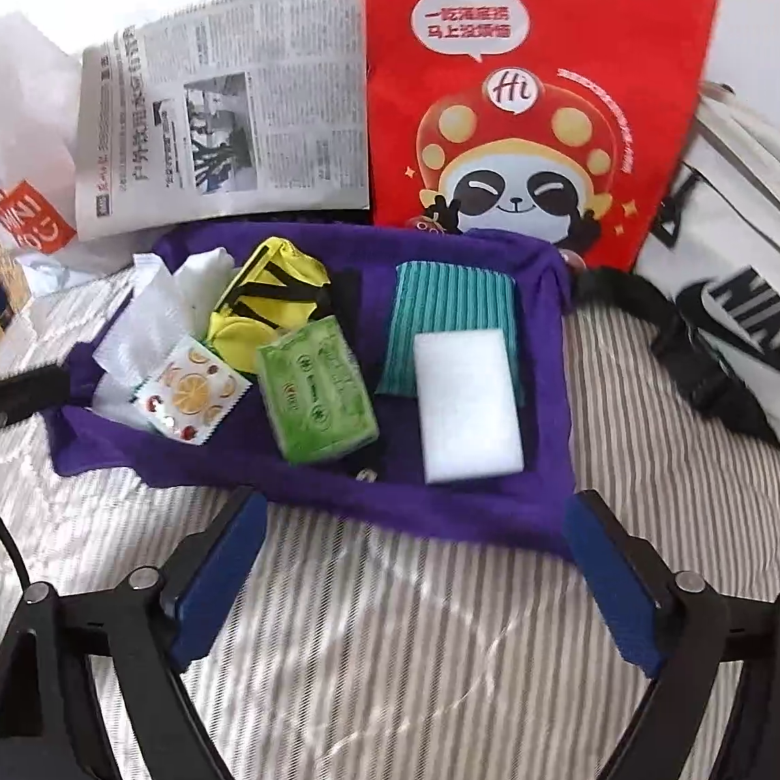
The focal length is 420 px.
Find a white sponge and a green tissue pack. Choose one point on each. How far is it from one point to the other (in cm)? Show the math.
White sponge: pixel (463, 369), depth: about 22.2 cm
Green tissue pack: pixel (319, 409), depth: about 21.9 cm
Gap in the image plane: about 8.0 cm
Depth gap = 22.2 - 21.9 = 0.3 cm
Distance = sqrt(gap in the image plane^2 + depth gap^2) = sqrt(8.0^2 + 0.3^2) = 8.0 cm
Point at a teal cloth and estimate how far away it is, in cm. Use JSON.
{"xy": [436, 295], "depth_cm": 29.0}
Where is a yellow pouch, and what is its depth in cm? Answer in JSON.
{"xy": [277, 289], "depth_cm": 28.0}
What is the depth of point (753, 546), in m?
0.199
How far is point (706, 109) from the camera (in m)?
0.193
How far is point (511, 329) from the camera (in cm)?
27.7
